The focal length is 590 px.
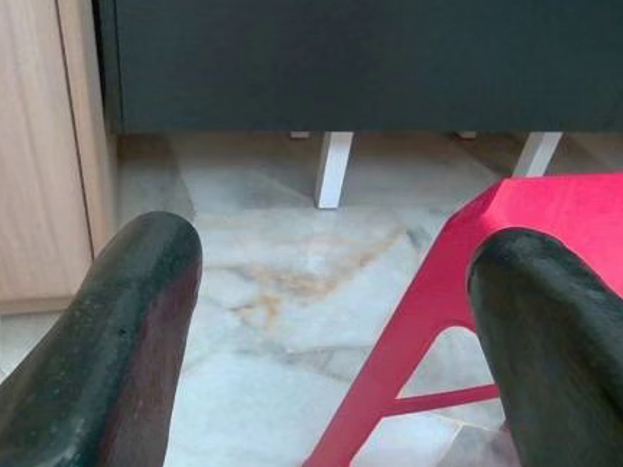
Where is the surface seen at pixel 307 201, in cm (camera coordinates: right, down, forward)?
(-0.9, -5.9, 110.6)

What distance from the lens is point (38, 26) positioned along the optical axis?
0.504m

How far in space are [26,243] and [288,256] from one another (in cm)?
43.3

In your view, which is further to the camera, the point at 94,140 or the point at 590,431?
the point at 94,140

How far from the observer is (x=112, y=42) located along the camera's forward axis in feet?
2.285

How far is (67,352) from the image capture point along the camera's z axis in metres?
0.064

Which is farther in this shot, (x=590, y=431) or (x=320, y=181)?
(x=320, y=181)

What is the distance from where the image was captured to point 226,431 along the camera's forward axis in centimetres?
72.1

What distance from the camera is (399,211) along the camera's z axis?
113.0 centimetres

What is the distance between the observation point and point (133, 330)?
6.8 cm

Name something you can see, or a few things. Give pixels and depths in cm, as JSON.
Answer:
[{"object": "stool", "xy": [609, 250], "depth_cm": 34.6}]

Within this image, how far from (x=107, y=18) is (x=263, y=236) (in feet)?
1.475

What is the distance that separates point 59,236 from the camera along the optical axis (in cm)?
66.1

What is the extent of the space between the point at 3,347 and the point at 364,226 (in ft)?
2.028

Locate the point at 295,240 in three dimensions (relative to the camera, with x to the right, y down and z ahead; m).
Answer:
(-0.029, 0.013, 1.016)

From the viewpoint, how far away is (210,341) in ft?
2.697

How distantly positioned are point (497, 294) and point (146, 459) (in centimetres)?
5.8

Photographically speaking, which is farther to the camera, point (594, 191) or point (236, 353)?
point (236, 353)
